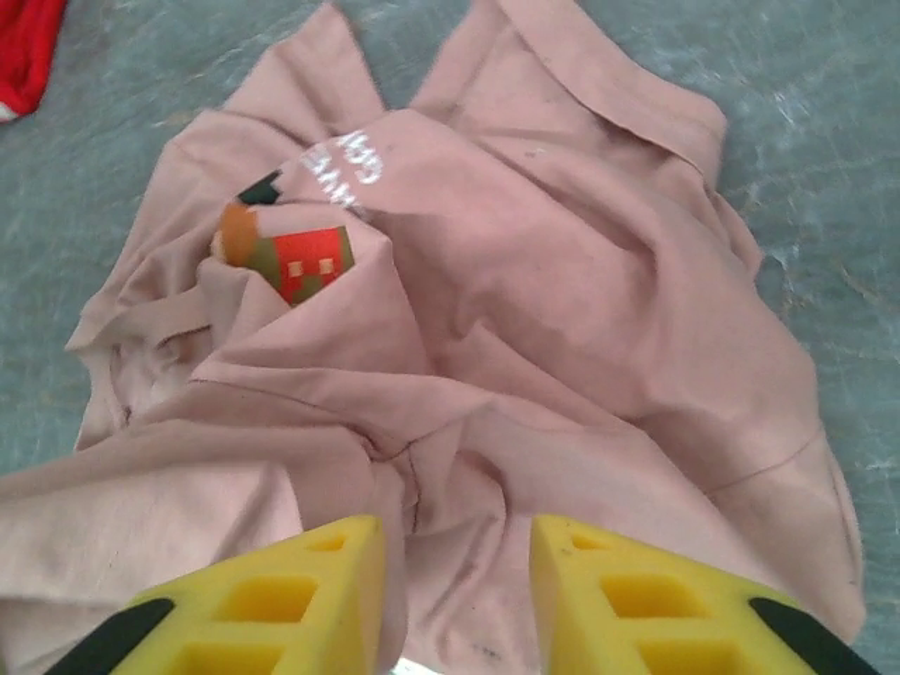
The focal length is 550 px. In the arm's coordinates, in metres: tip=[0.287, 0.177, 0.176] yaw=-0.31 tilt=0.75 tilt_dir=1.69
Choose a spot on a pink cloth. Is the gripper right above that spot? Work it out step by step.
Pink cloth: pixel (544, 338)
Going straight down, the gripper lands at: (571, 495)
Gap right in the picture ~ -0.009 m
Gap up in the picture ~ 0.059 m
Picture right, in the arm's axes = (cos(yaw), sin(yaw)) = (cos(-0.31), sin(-0.31)) = (0.952, -0.305)
Picture up, in the arm's axes = (-sin(yaw), cos(yaw)) = (0.305, 0.952)
Move = gap right * picture right + gap up * picture up = -0.009 * (0.952, -0.305) + 0.059 * (0.305, 0.952) = (0.009, 0.059) m
Goal = tip + move = (0.287, 0.177) + (0.009, 0.059) = (0.296, 0.236) m
Distance to move = sqrt(0.009**2 + 0.059**2) = 0.060 m
Lined up (within 0.02 m)? 0.060 >= 0.02, so no
